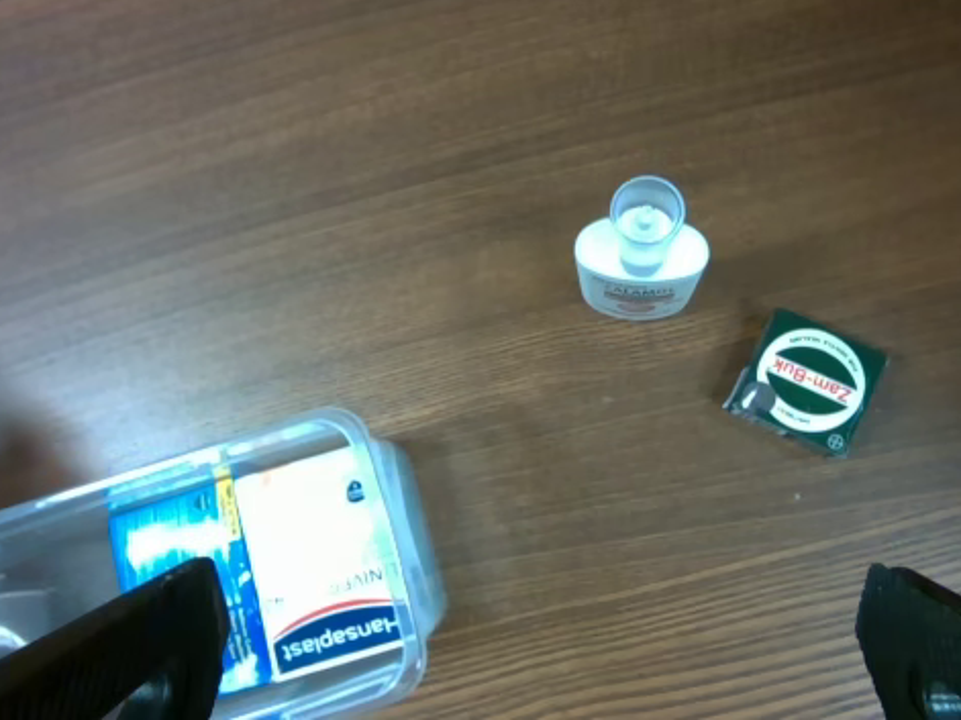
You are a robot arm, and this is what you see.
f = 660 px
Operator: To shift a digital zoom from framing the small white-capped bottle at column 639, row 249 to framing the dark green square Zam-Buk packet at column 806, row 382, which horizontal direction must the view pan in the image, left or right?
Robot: right
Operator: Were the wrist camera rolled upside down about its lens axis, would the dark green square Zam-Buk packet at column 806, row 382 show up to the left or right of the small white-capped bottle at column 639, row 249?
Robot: left
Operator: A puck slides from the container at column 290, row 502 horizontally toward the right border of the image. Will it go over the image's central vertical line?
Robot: yes
